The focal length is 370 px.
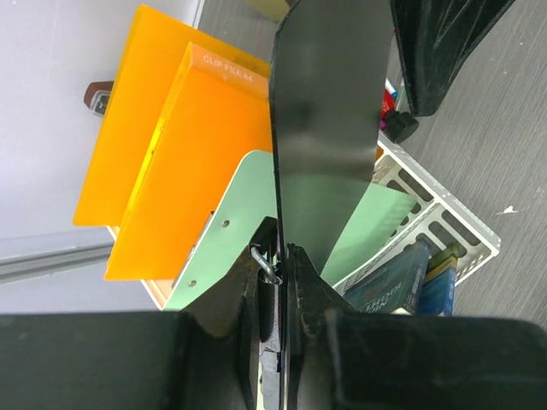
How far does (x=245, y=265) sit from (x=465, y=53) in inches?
5.07

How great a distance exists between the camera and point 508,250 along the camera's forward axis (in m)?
0.453

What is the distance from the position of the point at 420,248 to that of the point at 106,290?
0.548 m

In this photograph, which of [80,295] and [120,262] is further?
[80,295]

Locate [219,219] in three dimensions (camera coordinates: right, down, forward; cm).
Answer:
(-4.5, 1.2, 30.7)

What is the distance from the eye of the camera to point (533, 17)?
42.4 centimetres

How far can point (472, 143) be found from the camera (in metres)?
0.467

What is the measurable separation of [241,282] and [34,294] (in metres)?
0.651

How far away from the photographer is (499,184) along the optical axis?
0.454 m

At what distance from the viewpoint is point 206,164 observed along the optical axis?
1.214 ft

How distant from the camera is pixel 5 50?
1.663 ft

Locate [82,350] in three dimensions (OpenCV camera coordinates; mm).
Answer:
(-17, 13, 32)

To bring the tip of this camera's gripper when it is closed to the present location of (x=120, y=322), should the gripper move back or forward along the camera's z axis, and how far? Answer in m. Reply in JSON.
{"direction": "back", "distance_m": 0.116}

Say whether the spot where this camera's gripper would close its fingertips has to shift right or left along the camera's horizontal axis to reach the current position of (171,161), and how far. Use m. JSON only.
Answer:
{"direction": "left", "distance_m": 0.093}

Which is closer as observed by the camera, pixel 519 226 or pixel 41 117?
pixel 519 226

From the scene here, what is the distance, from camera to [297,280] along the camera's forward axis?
0.101 m

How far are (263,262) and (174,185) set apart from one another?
26.0 centimetres

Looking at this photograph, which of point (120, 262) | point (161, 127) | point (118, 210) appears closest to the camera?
point (161, 127)

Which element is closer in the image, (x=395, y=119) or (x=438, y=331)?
(x=438, y=331)

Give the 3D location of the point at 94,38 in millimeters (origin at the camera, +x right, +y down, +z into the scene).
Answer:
(-287, -266, 591)

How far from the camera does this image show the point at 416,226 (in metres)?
0.510

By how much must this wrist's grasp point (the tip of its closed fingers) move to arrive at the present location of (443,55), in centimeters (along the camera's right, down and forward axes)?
(7.2, -8.0, 0.1)

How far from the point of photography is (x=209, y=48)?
0.376 m

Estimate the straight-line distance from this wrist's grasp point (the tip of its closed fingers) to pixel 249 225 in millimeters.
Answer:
185

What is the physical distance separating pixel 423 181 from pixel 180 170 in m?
0.268

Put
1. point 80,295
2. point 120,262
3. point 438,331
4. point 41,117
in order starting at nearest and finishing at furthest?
point 438,331 → point 120,262 → point 41,117 → point 80,295

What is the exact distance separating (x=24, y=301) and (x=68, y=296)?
0.064m
